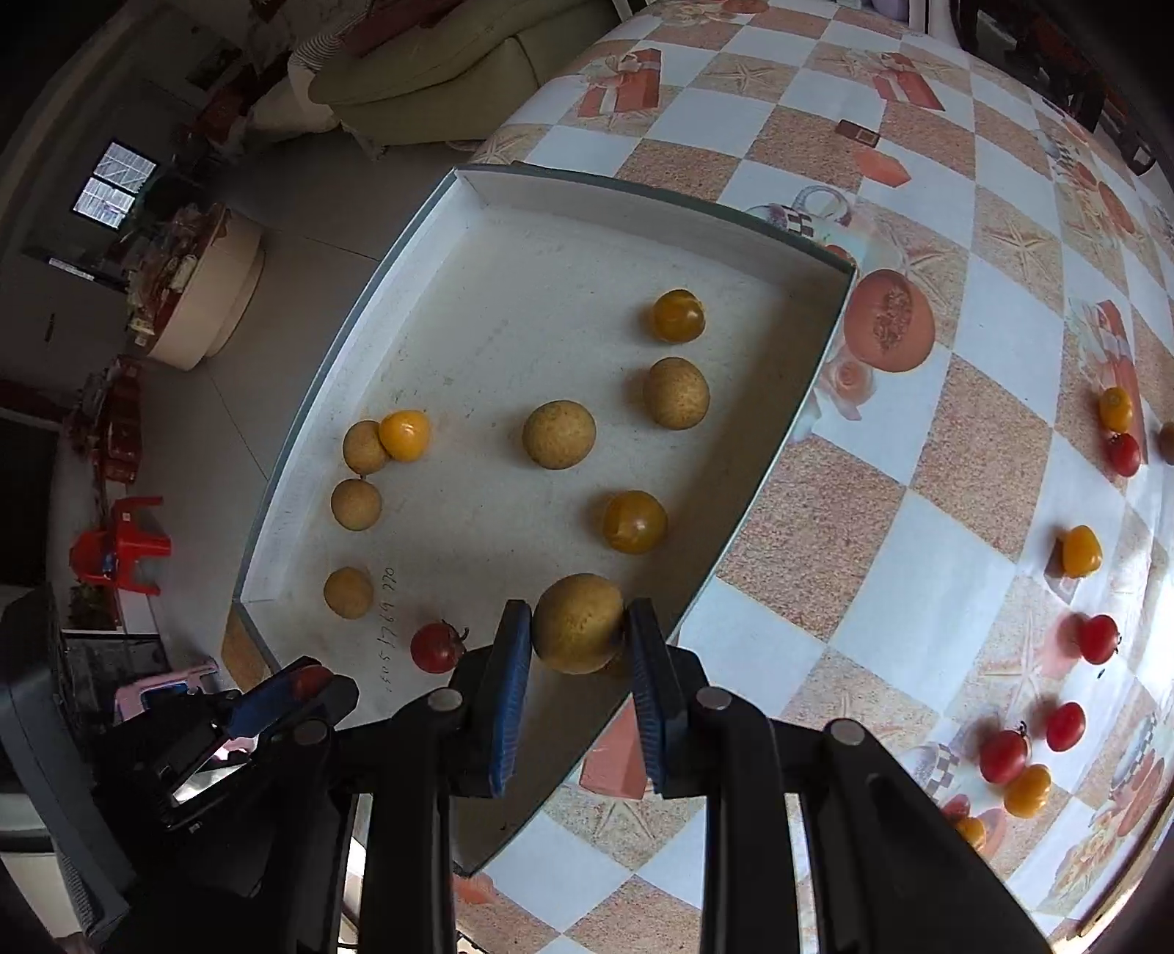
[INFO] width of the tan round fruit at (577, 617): 22 millimetres.
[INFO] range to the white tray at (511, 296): 206 millimetres.
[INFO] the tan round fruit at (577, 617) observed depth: 111 millimetres.
